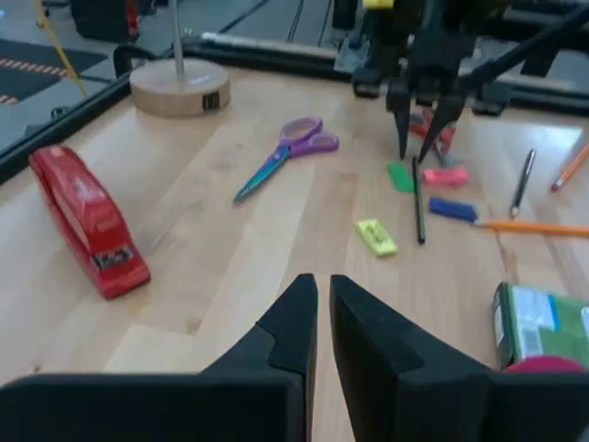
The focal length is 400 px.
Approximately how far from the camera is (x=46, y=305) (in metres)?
0.285

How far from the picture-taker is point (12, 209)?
1.196ft

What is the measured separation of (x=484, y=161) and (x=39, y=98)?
9.218ft

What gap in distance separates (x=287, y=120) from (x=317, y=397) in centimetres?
38.7

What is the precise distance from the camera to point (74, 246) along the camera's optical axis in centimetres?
31.1

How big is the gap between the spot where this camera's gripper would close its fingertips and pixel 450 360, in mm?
51

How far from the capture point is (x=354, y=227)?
1.247 feet

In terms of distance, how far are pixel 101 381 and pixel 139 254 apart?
0.300 m

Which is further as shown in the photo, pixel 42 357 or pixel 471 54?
pixel 471 54

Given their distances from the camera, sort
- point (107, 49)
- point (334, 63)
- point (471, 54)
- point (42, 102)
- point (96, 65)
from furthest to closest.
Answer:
point (107, 49) → point (96, 65) → point (42, 102) → point (334, 63) → point (471, 54)

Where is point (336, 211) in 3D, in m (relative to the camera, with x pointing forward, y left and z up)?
(0.397, -0.042, 0.009)

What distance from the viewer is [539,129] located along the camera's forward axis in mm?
586

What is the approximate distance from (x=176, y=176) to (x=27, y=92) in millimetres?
2770

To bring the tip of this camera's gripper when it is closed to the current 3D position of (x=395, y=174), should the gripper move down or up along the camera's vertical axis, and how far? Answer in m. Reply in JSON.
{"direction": "up", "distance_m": 0.072}

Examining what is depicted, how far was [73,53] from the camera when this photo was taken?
10.323 ft

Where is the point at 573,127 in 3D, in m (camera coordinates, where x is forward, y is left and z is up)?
(0.602, -0.421, 0.141)

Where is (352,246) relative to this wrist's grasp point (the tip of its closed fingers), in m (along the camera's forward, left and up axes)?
(0.250, -0.044, -0.003)

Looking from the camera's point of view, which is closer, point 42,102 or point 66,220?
point 66,220

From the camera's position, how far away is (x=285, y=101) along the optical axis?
1.960ft

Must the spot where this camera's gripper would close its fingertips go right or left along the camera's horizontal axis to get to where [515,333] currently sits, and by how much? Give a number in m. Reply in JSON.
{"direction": "right", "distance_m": 0.139}

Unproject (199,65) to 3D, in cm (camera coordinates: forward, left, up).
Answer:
(60.2, 14.5, 23.6)

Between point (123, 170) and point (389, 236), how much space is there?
0.288m

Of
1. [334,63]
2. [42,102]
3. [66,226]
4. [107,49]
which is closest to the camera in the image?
[66,226]

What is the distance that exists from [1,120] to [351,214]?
8.473 feet

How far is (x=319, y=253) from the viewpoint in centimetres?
34.9

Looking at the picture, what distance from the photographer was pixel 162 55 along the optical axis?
65.3 cm
